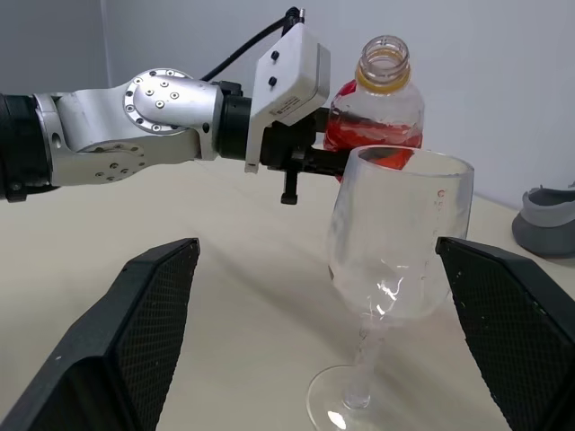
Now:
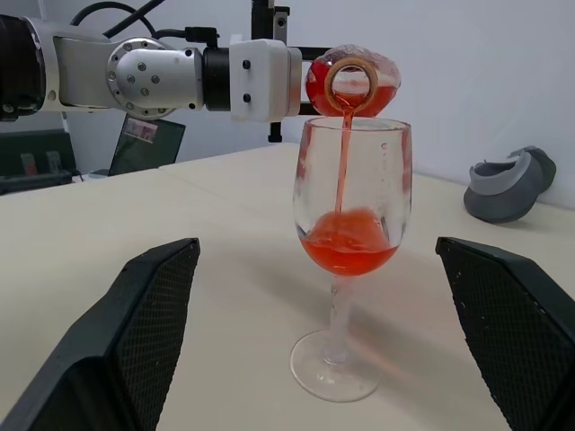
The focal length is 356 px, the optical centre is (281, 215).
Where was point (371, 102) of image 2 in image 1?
moved
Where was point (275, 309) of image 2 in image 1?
[296, 334]
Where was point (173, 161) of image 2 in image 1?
hidden
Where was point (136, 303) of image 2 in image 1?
on the gripper
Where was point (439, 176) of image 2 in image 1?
[486, 196]
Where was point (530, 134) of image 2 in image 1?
out of view
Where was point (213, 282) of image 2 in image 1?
[234, 295]
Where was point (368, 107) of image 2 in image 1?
moved
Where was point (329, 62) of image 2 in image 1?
moved
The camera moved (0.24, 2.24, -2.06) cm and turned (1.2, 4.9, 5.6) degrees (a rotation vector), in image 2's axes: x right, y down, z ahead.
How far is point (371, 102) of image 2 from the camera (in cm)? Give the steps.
Same point in image 1: it moved, so can't triangulate
Depth ≈ 22.4 cm
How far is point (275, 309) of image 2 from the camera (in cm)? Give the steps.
Same point in image 1: (296, 334)
Lens distortion: small
Corrected for the turn = (296, 334) rotated by (-1.2, -4.9, -5.6) degrees = (278, 342)
Shift in y = 342 - 309 = 33 px
Pixels from centre = 342 - 215 = 127 px
Depth = (focal length · move down - pixels from centre · move ahead) / shift = (356 · 2.24 - 127 · (-2.06)) / 33 = (797.44 - (-261.62)) / 33 = 1059.06 / 33 = 32.1 cm
